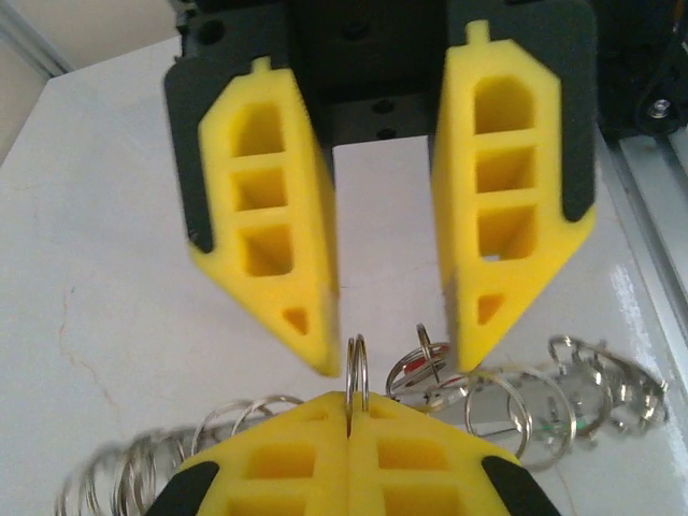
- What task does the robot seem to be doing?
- Picking up or handling metal rings
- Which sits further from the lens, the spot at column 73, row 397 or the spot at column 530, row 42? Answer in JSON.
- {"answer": "spot at column 73, row 397"}
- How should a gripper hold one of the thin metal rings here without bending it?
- Pinch it gently between the fingertips and lift it slowly so it doesn't snag on the others.
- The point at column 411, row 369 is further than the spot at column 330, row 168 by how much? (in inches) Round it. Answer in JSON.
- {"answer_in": 6}
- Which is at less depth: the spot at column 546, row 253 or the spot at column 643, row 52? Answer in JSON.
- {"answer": "spot at column 546, row 253"}
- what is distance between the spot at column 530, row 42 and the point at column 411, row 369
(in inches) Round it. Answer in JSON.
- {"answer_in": 9}
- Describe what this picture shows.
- Yellow gripper fingers with black mounts are seen above a pale surface, with a thin metal ring at the tips of the lower pair and more shiny rings scattered around.
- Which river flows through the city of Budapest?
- The Danube
